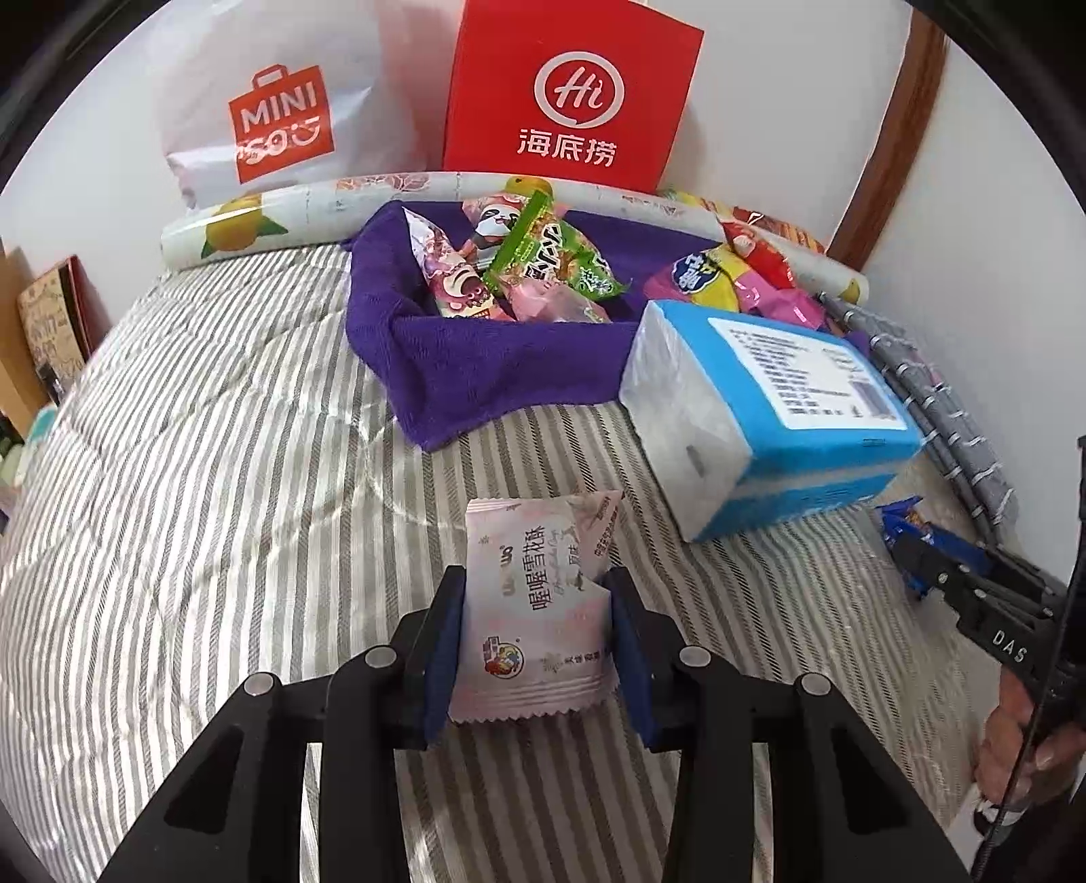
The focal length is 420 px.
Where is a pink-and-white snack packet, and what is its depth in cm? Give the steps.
Pixel: (537, 617)
Edge pixels: (464, 604), (610, 609)
Size in the image = sqrt((610 - 464)**2 + (609 - 604)**2) = 146 px
True size ~ 3.7 cm
Depth = focal length * true size / size in the image = 420 * 3.7 / 146 = 10.6 cm
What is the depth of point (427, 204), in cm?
27.5
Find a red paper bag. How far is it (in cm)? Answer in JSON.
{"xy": [590, 121], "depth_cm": 28.5}
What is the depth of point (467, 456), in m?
0.167
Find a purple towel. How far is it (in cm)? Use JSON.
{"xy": [450, 375], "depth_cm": 16.4}
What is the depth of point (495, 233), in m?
0.229
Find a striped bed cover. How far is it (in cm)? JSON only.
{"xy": [228, 507], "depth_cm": 13.1}
